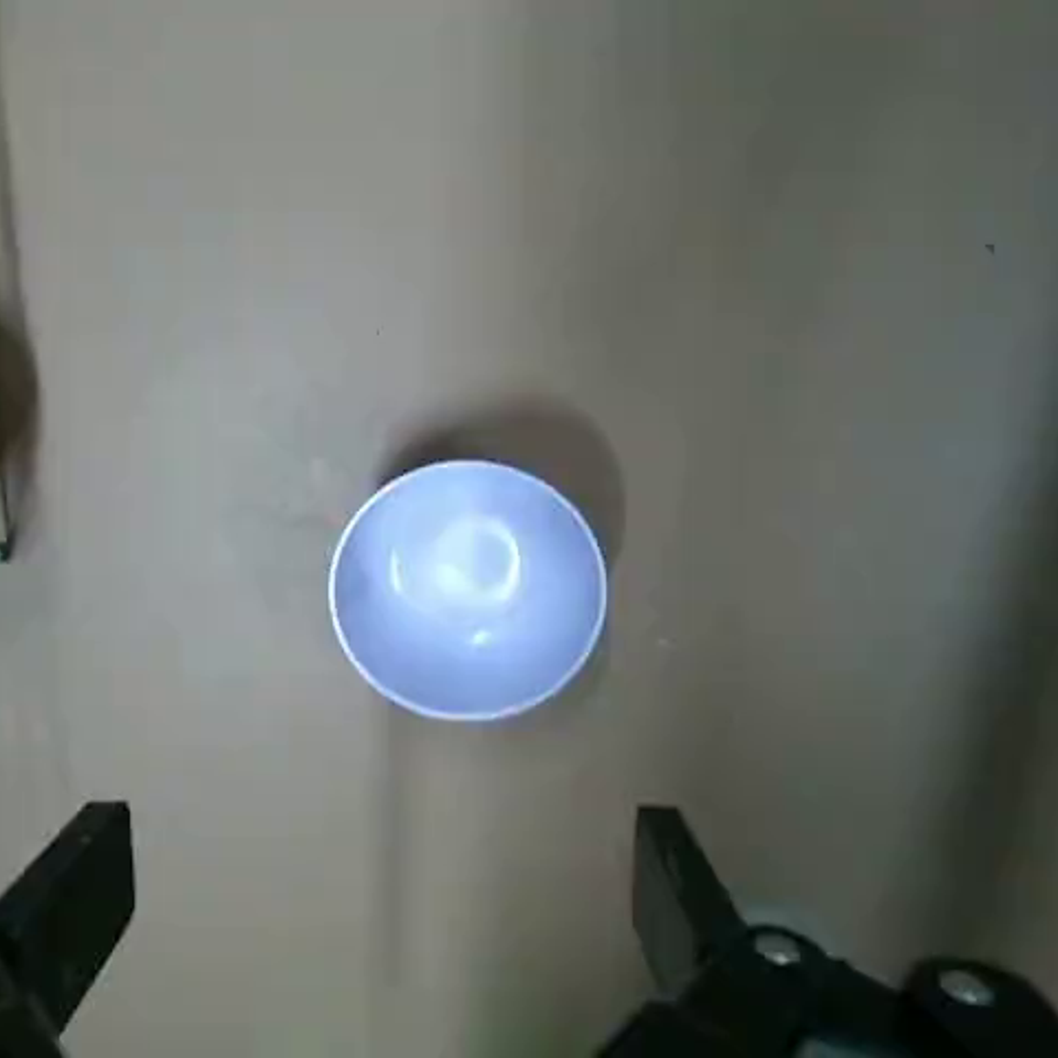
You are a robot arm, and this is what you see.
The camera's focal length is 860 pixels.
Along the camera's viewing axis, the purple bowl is 0.467 m out.
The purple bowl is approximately 0.138 m in width.
